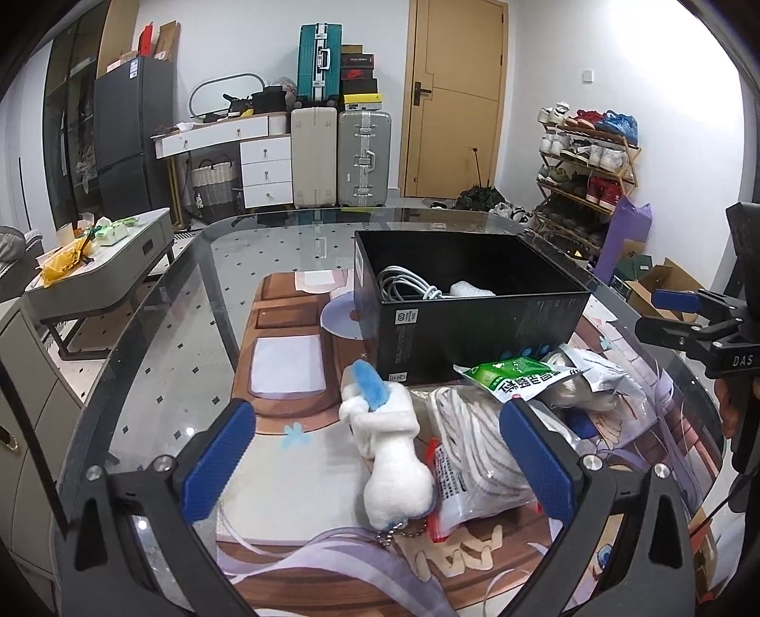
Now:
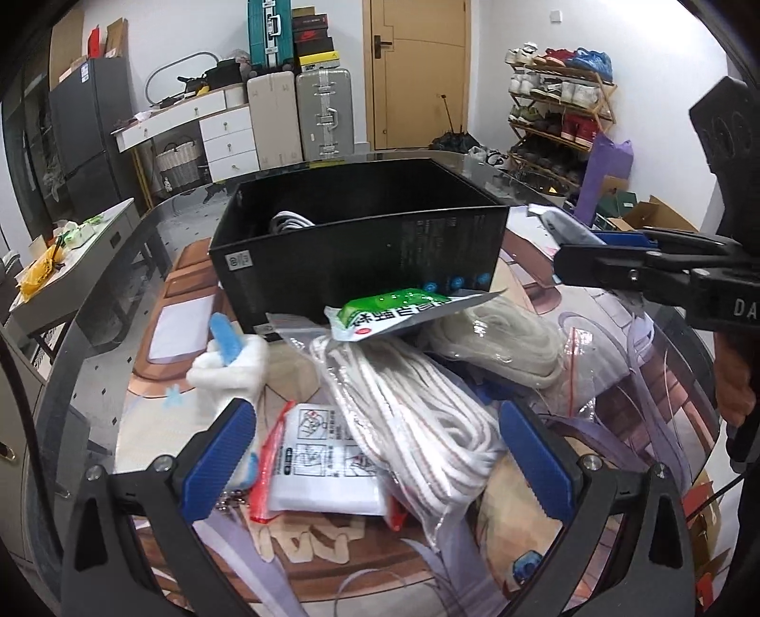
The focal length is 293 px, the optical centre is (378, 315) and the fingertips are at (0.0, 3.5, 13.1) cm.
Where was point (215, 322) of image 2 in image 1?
[361, 368]
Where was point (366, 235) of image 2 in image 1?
[503, 310]
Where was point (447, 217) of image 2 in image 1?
[554, 299]
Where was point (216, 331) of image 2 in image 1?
[361, 376]
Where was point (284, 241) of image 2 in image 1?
[443, 306]
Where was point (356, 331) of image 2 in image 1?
[511, 396]
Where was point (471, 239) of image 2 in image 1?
[563, 316]
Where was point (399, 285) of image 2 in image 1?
[506, 348]
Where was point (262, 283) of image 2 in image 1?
[415, 338]
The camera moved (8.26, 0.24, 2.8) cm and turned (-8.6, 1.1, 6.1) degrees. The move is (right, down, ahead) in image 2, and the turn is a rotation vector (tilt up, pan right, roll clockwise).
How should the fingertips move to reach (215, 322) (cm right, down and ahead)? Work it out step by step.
In image 1: (361, 368)
Lens distortion: too large to triangulate
Depth by eye ≈ 14.9 cm
Right of the camera ≈ -9.3 cm
Down from the camera ≈ 0.4 cm
From the fingertips = (right, down, depth) − fingertips = (-9.3, 0.4, 14.9) − (0.0, 3.5, 13.1) = (-9.3, -3.1, 1.8) cm
Is that point where the fingertips would close? no
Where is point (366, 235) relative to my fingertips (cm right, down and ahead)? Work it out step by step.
In image 1: (503, 310)
Lens distortion: too large to triangulate
Depth by eye ≈ 14.9 cm
Right of the camera = (x − centre x) × depth ÷ focal length = (366 − 378) × 14.9 ÷ 293 = -0.6 cm
Down from the camera = (y − centre y) × depth ÷ focal length = (235 − 315) × 14.9 ÷ 293 = -4.1 cm
From the fingertips = (right, down, depth) − fingertips = (-0.6, -4.1, 14.9) − (0.0, 3.5, 13.1) = (-0.6, -7.6, 1.8) cm
Is that point where the fingertips would close? no
